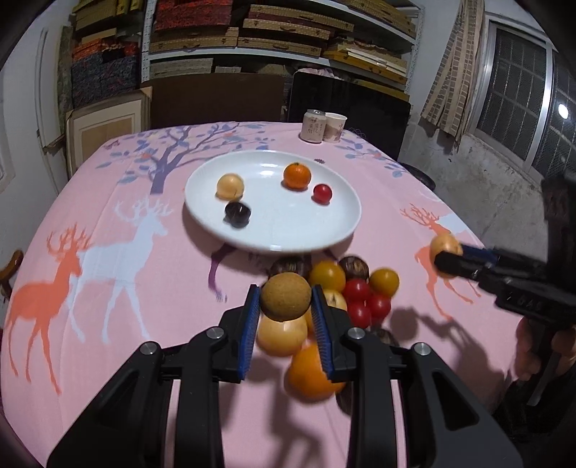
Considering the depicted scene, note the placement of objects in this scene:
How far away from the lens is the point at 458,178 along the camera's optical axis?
1175mm

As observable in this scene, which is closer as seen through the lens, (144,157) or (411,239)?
(411,239)

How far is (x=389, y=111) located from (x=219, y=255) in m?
1.706

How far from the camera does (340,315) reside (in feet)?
0.292

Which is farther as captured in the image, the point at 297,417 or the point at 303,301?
the point at 297,417

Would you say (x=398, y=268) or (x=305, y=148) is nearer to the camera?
(x=398, y=268)

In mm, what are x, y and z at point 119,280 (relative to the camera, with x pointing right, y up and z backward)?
(-185, -49, -194)

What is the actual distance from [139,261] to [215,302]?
0.355 ft

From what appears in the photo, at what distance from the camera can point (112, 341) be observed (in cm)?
14.5

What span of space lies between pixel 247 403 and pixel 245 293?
113mm

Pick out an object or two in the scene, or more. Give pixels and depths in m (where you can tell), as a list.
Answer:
- white oval plate [338, 230]
- paper cup [335, 126]: 0.576 m
- red tomato [322, 193]: 0.338 m
- pink deer-print tablecloth [119, 288]: 0.188 m
- pale yellow fruit [230, 185]: 0.304 m
- can [313, 125]: 0.552 m

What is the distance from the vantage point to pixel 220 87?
42.09 inches

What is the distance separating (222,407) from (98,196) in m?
0.381

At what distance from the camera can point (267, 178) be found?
38.2 centimetres

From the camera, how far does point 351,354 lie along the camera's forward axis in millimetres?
66

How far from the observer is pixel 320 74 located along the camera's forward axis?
1169 mm

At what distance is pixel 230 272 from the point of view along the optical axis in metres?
0.239

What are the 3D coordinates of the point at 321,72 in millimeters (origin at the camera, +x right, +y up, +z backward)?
(248, 1102, -1173)
